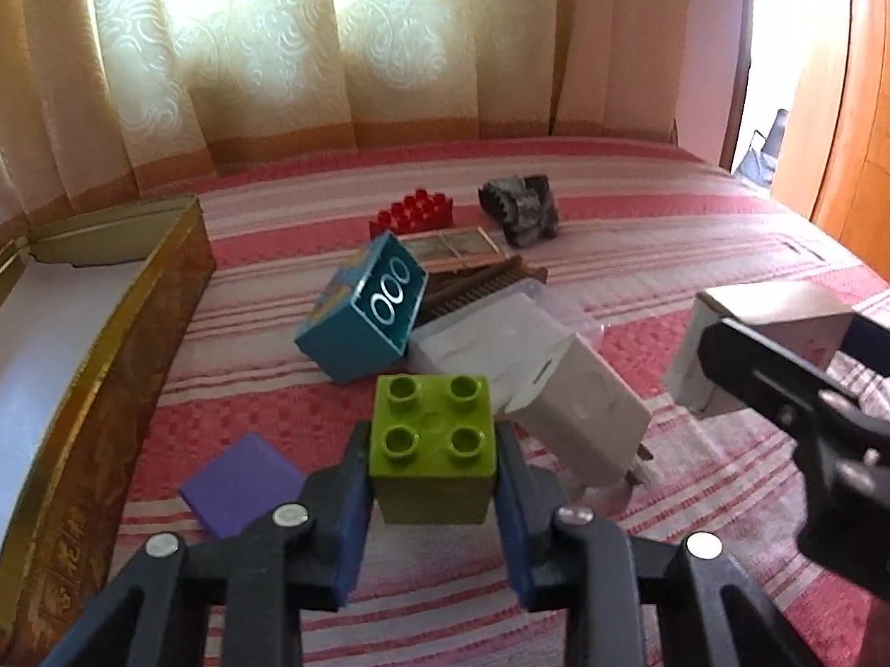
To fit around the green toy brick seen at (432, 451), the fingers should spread 3.1 centimetres.
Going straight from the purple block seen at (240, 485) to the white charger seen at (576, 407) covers 11.8 centimetres.
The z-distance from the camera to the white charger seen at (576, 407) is 14.0 centimetres.
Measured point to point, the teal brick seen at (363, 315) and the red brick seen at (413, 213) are 14.4 centimetres apart.
